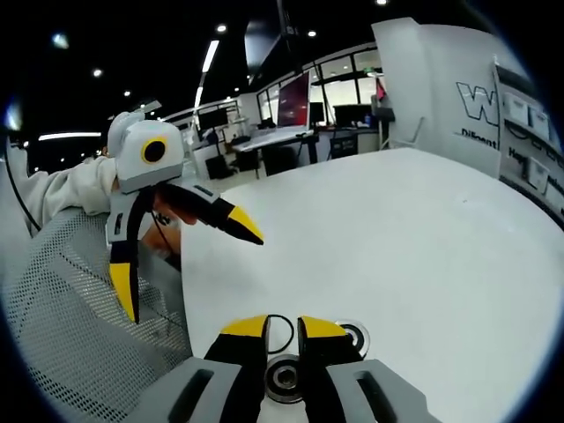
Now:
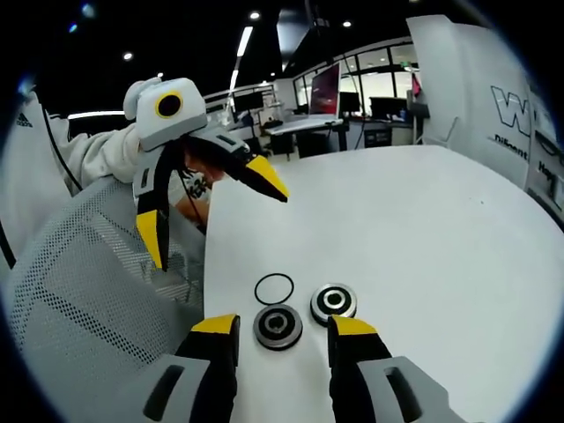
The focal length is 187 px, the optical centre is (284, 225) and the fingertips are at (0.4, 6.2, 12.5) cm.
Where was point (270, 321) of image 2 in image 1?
[279, 375]
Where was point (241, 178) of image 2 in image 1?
[218, 225]
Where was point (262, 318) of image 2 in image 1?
[269, 372]
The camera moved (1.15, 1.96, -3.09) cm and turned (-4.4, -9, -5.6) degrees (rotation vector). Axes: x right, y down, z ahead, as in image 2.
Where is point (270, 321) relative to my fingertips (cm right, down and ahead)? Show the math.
Same point in image 1: (279, 375)
Lens distortion: too large to triangulate
Estimated depth ≈ 14.5 cm
Right of the camera ≈ -1.2 cm
Down from the camera ≈ 8.2 cm
From the fingertips = (right, down, depth) - fingertips = (-1.2, 8.2, 14.5) - (0.4, 6.2, 12.5) = (-1.6, 2.0, 2.0) cm
If I closed now, would that point be between the fingertips? no
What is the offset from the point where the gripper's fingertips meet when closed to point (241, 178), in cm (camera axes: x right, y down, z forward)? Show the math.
Same point in image 1: (218, 225)
Lens distortion: too large to triangulate
Estimated depth ≈ 17.2 cm
Right of the camera ≈ -4.1 cm
Down from the camera ≈ -4.5 cm
From the fingertips = (right, down, depth) - fingertips = (-4.1, -4.5, 17.2) - (0.4, 6.2, 12.5) = (-4.5, -10.7, 4.7) cm
If I closed now, would that point be between the fingertips? no
